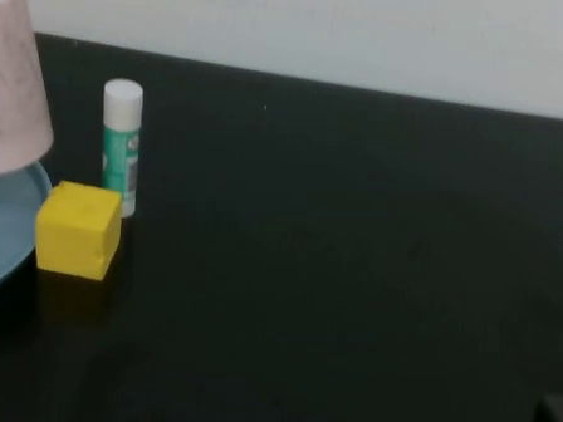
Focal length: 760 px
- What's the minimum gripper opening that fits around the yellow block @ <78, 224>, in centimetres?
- I'd estimate 4.2 cm.
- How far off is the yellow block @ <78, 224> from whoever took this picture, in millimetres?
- I'd estimate 357 mm.
